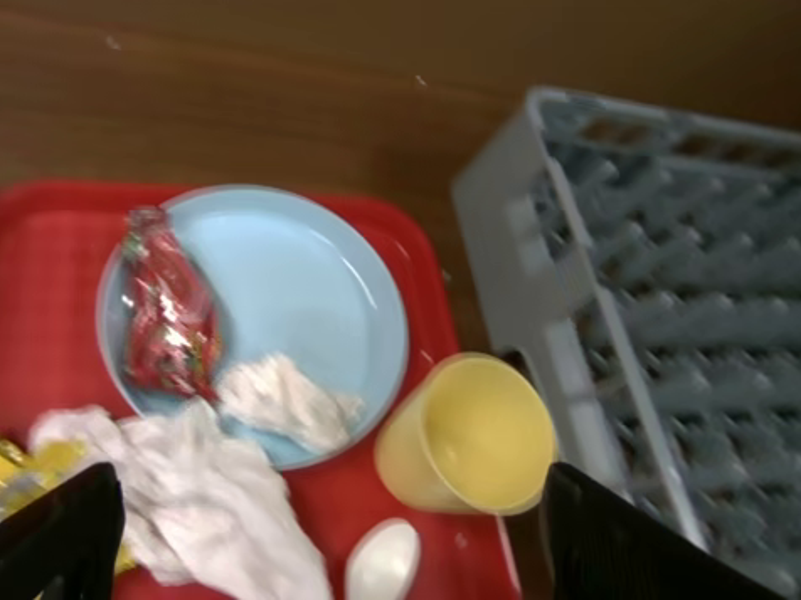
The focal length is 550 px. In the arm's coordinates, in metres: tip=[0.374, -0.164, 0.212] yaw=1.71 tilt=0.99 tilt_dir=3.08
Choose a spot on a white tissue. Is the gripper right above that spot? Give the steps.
White tissue: at (214, 535)
Where the gripper would land: (213, 560)
Offset right in the image ≈ -0.001 m
Offset up in the image ≈ 0.010 m
Image right, in the arm's axes = (cos(yaw), sin(yaw)) = (cos(1.71), sin(1.71)) = (-0.139, 0.990)
Image up, in the arm's axes = (-sin(yaw), cos(yaw)) = (-0.990, -0.139)
Move = offset right × image right + offset up × image up = -0.001 × (-0.139, 0.990) + 0.010 × (-0.990, -0.139) = (-0.010, -0.002) m
Goal = tip + move = (0.374, -0.164) + (-0.010, -0.002) = (0.364, -0.166) m
Distance to move = √((-0.010)² + (-0.002)²) = 0.010 m
Lined up (within 0.02 m)? 0.010 < 0.02, so yes
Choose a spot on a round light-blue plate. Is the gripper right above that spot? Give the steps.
Round light-blue plate: at (297, 274)
Where the gripper would land: (213, 560)
Offset right in the image ≈ 0.038 m
Offset up in the image ≈ 0.176 m
Image right, in the arm's axes = (cos(yaw), sin(yaw)) = (cos(1.71), sin(1.71)) = (-0.139, 0.990)
Image up, in the arm's axes = (-sin(yaw), cos(yaw)) = (-0.990, -0.139)
Move = offset right × image right + offset up × image up = 0.038 × (-0.139, 0.990) + 0.176 × (-0.990, -0.139) = (-0.180, 0.013) m
Goal = tip + move = (0.374, -0.164) + (-0.180, 0.013) = (0.194, -0.151) m
Distance to move = √((-0.180)² + 0.013²) = 0.180 m
Lined up (within 0.02 m)? 0.180 ≥ 0.02, so no
